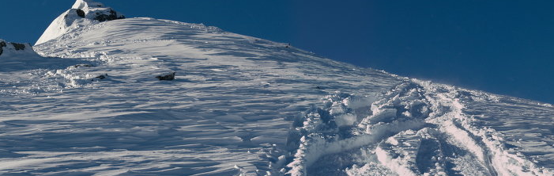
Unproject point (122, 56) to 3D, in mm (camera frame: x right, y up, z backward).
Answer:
(-6083, 1231, -21246)

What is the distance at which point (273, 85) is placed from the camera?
16858 millimetres

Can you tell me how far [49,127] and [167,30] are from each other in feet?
63.8

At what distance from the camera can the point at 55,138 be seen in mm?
9735

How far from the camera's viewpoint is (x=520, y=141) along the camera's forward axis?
11.4 m

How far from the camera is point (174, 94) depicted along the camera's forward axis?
14605 mm

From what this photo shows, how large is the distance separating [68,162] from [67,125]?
2402mm

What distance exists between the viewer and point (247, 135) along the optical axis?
10.9m

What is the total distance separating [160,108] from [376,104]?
626 centimetres

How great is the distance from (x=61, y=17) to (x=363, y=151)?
3430cm

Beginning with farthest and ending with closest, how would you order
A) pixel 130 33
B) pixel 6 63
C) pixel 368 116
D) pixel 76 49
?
pixel 130 33 > pixel 76 49 > pixel 6 63 > pixel 368 116

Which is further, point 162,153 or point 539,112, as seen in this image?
point 539,112

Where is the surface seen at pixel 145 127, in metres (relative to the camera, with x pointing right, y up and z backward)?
(-2.69, -0.81, -11.01)

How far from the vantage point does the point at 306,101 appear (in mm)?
14809

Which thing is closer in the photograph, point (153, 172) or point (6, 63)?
point (153, 172)

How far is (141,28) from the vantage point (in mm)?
30256

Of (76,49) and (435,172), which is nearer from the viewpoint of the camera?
(435,172)

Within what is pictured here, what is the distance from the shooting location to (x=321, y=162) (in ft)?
32.2

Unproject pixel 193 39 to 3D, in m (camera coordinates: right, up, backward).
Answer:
(-4.20, 2.44, -26.86)

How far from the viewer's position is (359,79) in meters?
19.9

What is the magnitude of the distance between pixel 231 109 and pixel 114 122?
304cm

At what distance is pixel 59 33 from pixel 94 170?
102ft

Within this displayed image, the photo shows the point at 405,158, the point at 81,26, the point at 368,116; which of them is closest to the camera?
the point at 405,158
